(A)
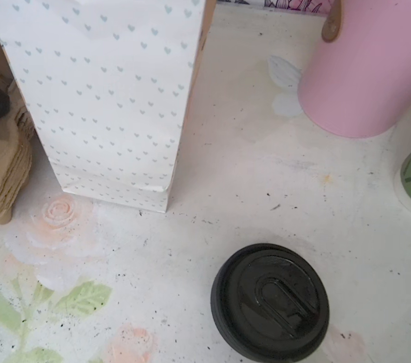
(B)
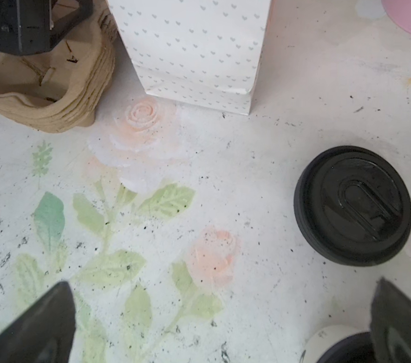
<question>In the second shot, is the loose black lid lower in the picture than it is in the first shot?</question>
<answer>no</answer>
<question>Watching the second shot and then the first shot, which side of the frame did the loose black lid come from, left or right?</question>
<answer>right</answer>
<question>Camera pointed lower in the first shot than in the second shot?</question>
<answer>no</answer>
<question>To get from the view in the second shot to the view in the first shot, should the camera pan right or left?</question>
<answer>right</answer>
